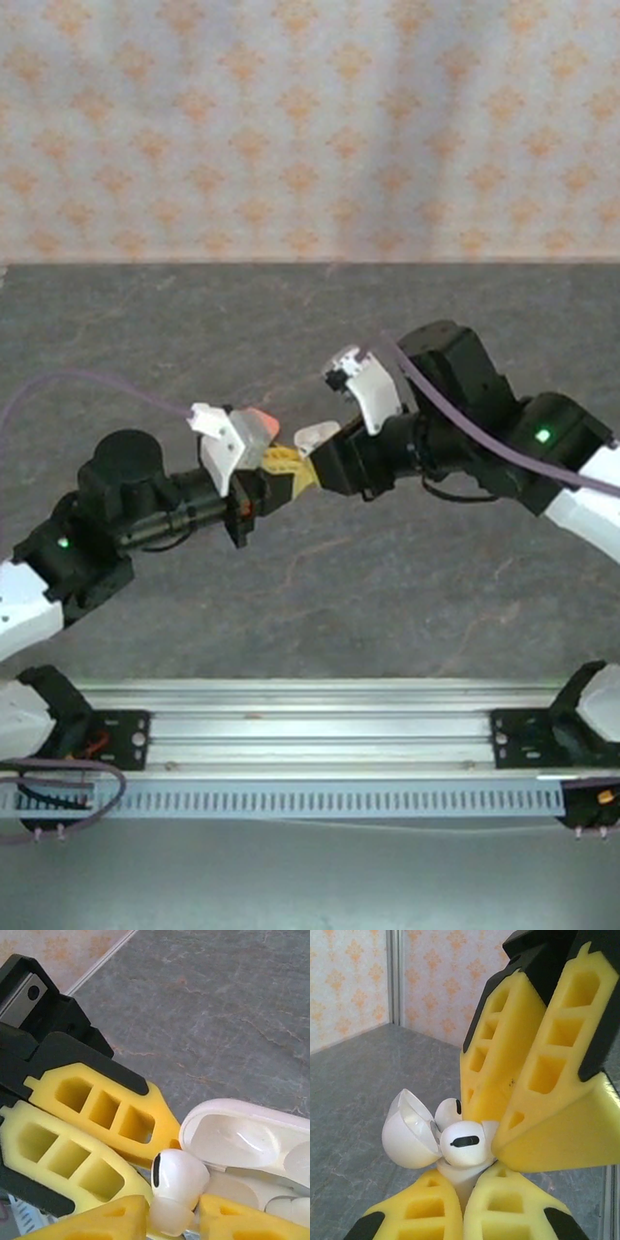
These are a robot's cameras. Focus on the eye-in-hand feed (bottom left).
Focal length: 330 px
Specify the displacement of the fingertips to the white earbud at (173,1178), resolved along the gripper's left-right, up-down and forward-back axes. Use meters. 0.000 m to the right, 0.008 m up, 0.004 m forward
